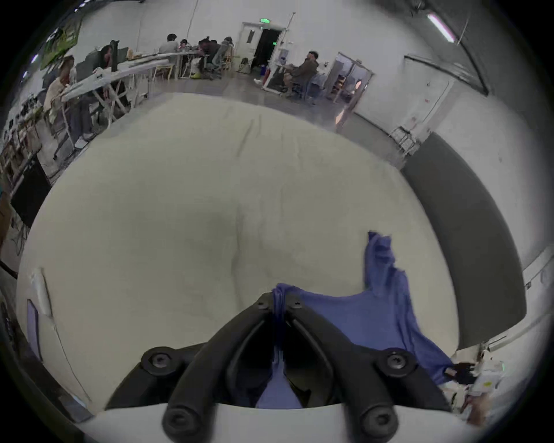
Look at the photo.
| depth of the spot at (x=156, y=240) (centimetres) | 29 |
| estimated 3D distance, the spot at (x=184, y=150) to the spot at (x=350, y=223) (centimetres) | 59 |
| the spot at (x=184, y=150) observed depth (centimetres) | 45 |
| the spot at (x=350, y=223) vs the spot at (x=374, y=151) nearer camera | spot at (x=350, y=223) |
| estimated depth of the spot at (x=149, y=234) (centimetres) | 29 |
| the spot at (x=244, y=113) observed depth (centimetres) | 73 |
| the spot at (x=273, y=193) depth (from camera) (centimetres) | 46 |
